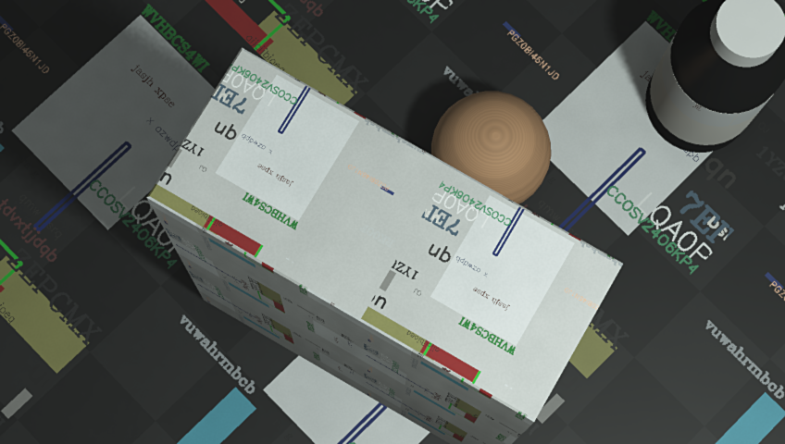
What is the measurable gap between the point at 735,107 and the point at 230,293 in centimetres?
23.8

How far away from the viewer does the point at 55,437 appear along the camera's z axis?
0.786 meters

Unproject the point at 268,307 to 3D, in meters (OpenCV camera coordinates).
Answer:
(-0.051, 0.035, 0.688)

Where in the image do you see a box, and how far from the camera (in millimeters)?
(376, 257), 586 millimeters

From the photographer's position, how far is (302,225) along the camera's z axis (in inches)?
23.16

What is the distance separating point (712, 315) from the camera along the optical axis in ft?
2.636

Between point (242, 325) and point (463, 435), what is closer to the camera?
point (463, 435)

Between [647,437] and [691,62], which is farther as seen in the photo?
[647,437]

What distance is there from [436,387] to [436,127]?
190 millimetres

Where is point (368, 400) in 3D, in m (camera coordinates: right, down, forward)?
(-0.011, 0.085, 0.792)

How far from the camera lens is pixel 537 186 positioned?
0.782 m

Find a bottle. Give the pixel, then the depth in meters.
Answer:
[717,73], 0.731 meters

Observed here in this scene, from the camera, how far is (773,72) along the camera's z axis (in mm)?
734

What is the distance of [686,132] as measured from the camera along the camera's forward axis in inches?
31.29

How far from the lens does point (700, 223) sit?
813mm

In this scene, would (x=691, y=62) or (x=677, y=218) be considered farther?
(x=677, y=218)

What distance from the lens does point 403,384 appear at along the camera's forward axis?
67.8cm

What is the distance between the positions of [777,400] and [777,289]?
0.176ft

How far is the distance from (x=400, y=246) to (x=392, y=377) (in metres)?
0.107
